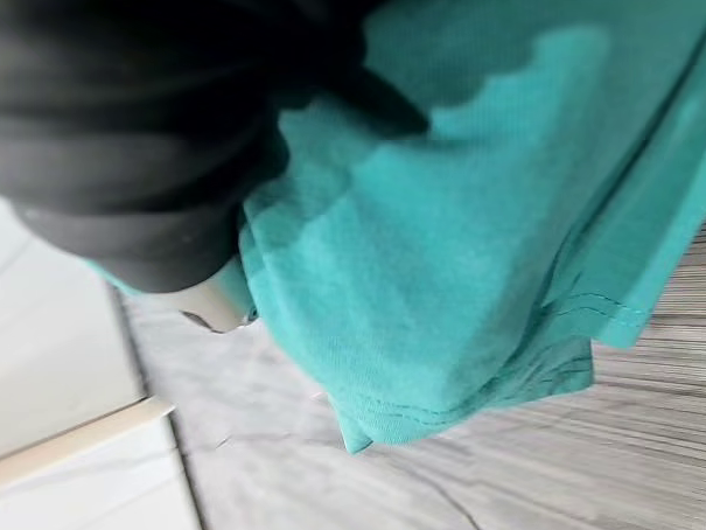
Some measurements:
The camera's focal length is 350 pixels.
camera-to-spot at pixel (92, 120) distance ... 7.7 cm
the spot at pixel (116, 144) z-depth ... 8.2 cm
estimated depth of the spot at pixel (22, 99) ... 6.9 cm
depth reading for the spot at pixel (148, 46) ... 7.1 cm
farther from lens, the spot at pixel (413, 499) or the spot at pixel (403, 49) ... The spot at pixel (413, 499)
